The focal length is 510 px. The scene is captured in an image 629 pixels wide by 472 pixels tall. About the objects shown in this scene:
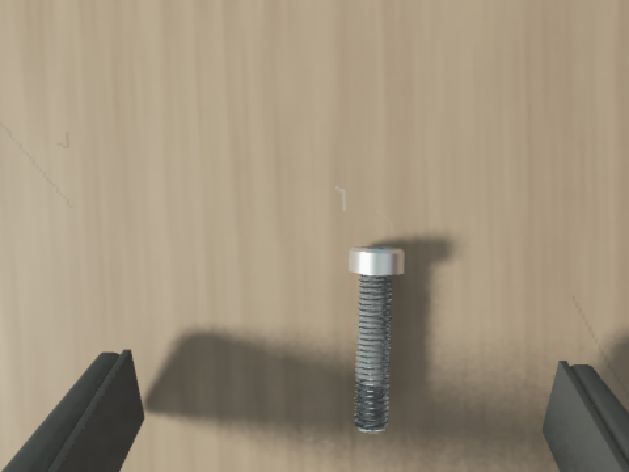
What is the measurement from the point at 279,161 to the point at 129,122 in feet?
0.09

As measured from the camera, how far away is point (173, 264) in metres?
0.09

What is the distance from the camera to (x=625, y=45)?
88mm

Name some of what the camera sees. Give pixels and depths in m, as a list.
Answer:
- bolt [374, 332]: 0.084 m

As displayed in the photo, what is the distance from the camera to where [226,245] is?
9.1 centimetres

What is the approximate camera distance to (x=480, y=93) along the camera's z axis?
0.09m

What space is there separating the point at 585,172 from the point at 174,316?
0.252ft

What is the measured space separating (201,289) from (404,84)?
0.166 ft

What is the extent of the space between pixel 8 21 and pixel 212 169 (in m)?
0.04

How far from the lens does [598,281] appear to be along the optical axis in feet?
0.30

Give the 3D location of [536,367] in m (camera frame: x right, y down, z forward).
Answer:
(0.040, 0.024, 0.091)

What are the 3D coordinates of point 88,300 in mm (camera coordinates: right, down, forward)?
(-40, 11, 92)

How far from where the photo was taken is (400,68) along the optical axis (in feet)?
0.29

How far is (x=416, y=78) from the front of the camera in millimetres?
89

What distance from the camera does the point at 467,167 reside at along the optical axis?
0.294 feet
